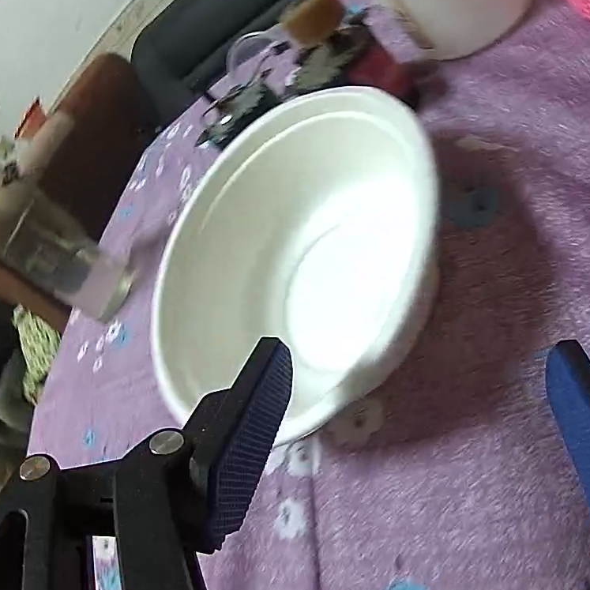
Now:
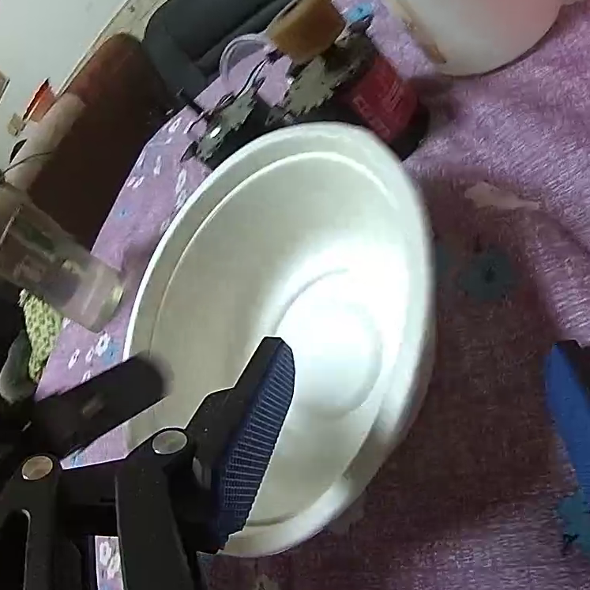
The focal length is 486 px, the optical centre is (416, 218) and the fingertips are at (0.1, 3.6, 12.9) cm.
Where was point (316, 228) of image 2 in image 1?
[329, 180]
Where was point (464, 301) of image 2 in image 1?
[459, 229]
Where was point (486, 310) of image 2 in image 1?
[478, 233]
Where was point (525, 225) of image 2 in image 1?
[509, 162]
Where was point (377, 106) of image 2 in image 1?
[377, 82]
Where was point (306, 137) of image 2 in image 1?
[321, 100]
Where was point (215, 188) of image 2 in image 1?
[236, 151]
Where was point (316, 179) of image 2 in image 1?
[330, 137]
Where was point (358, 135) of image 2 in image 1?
[367, 91]
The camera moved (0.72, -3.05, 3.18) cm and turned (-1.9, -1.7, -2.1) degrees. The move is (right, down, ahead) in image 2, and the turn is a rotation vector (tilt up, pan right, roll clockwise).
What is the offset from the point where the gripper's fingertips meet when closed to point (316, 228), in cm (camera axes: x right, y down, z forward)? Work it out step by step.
Match in image 1: (329, 180)
Lens distortion: small
With the camera's turn undone = (329, 180) rotated by (1.9, 1.7, 2.1) degrees = (345, 161)
Disparity in y = 161 - 228 = -67 px
Pixels from centre = 161 - 218 = -57 px
Depth = (focal length * move down - pixels from centre * move ahead) / disparity = (486 * (-3.05) - (-57) * 3.18) / (-67) = (-1482.3 - (-181.26)) / (-67) = -1301.04 / (-67) = 19.4 cm
Right of the camera = (x - centre x) * depth / focal length = (316 - 416) * 19.4 / 486 = -4.0 cm
Down from the camera = (y - centre y) * depth / focal length = (228 - 218) * 19.4 / 486 = 0.4 cm
From the fingertips = (right, down, depth) - fingertips = (-4.0, 0.4, 19.4) - (0.1, 3.6, 12.9) = (-4.1, -3.2, 6.5) cm
Is that point where the fingertips would close? no
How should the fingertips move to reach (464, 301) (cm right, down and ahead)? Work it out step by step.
Match in image 1: (459, 229)
Lens distortion: small
With the camera's turn undone = (459, 229) rotated by (1.9, 1.7, 2.1) degrees = (473, 215)
Disparity in y = 215 - 301 = -86 px
Pixels from centre = 215 - 218 = -3 px
Depth = (focal length * move down - pixels from centre * move ahead) / disparity = (486 * (-3.05) - (-3) * 3.18) / (-86) = (-1482.3 - (-9.54)) / (-86) = -1472.76 / (-86) = 17.1 cm
Right of the camera = (x - centre x) * depth / focal length = (464 - 416) * 17.1 / 486 = 1.7 cm
Down from the camera = (y - centre y) * depth / focal length = (301 - 218) * 17.1 / 486 = 2.9 cm
From the fingertips = (right, down, depth) - fingertips = (1.7, 2.9, 17.1) - (0.1, 3.6, 12.9) = (1.6, -0.7, 4.2) cm
Is that point where the fingertips would close? no
